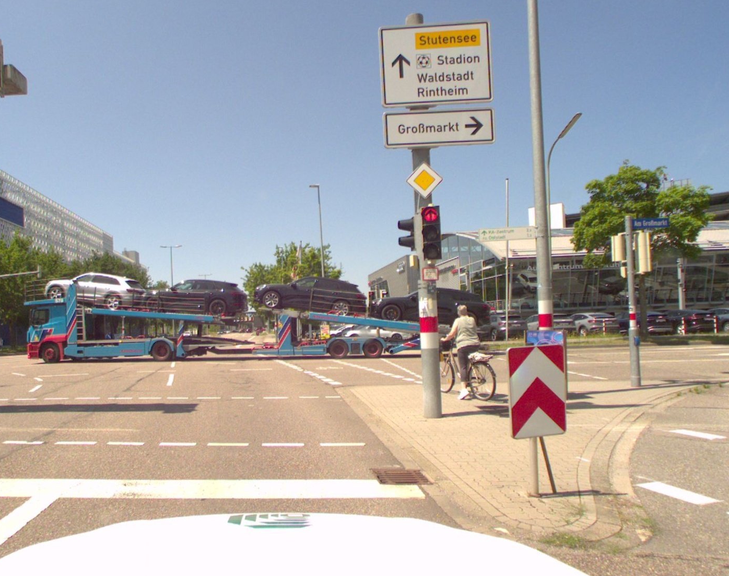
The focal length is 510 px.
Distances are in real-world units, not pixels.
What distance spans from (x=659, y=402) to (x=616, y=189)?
17362 millimetres

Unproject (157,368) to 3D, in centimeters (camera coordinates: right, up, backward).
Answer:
(-735, -277, -1664)

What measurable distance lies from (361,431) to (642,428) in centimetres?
370

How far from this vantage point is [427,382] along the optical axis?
1254 centimetres

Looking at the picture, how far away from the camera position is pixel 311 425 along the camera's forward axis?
24.2 ft

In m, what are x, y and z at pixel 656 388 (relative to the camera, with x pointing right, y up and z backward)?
(5.50, -1.99, -11.19)

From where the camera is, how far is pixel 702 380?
40.8 ft

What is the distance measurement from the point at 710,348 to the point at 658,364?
7063 millimetres

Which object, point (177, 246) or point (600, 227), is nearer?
point (600, 227)

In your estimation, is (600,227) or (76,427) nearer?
(76,427)

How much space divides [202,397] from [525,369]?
729 centimetres

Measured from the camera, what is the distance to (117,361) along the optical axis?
21612mm

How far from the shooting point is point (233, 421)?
24.3ft

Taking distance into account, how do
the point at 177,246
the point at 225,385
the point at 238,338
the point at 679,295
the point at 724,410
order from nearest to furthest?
the point at 724,410
the point at 225,385
the point at 238,338
the point at 177,246
the point at 679,295

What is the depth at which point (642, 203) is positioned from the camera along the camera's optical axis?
24295 mm

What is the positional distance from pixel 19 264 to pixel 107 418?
2108 inches

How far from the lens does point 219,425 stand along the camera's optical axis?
23.6ft

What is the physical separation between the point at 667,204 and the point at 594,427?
19.6 meters

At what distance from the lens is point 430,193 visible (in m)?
8.40

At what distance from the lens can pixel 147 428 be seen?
6.75 meters

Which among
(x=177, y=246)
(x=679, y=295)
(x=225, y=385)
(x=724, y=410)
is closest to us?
(x=724, y=410)

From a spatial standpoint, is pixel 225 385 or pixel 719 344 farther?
pixel 719 344

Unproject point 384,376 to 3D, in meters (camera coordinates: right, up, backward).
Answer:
(0.39, -2.38, -13.97)
